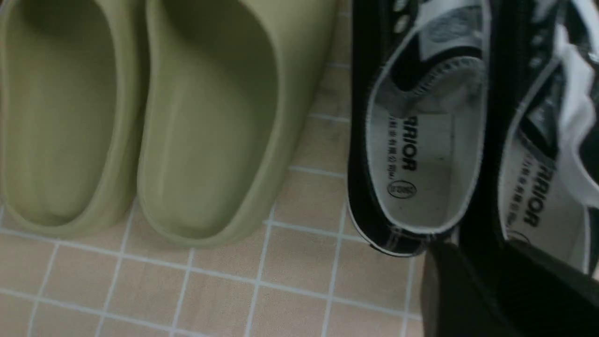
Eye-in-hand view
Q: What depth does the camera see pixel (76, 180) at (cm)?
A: 29.2
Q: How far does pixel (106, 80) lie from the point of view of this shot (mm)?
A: 301
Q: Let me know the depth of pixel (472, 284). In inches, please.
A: 3.5
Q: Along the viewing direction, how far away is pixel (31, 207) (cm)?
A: 28.8
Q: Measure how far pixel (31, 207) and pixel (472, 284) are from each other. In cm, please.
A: 29.5
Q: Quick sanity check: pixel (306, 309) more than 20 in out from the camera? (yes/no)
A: No.
